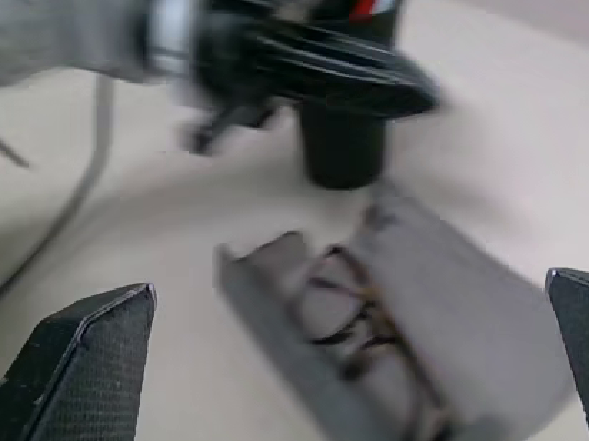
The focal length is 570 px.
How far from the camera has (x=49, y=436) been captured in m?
0.060

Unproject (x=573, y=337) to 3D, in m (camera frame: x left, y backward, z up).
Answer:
(-0.047, -0.093, -0.020)

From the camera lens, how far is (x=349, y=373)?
0.781 feet

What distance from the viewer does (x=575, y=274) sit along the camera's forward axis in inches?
3.70

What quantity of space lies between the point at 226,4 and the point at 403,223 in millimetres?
163

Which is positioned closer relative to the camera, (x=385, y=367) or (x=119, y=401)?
(x=119, y=401)

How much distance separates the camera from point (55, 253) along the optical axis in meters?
0.360

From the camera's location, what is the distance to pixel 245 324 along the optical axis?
298 mm

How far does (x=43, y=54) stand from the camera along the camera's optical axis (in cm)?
28.3

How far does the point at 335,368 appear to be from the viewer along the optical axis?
9.49 inches

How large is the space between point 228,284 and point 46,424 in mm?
227

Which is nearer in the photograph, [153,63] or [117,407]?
[117,407]

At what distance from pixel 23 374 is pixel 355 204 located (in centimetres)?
31.5

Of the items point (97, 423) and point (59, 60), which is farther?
point (59, 60)

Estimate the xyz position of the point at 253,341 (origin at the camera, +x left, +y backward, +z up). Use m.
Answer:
(0.021, -0.287, -0.062)

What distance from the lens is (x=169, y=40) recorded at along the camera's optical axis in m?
0.276

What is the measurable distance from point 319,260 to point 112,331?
0.226 m

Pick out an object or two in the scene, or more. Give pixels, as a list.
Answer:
- black cup [343, 137]
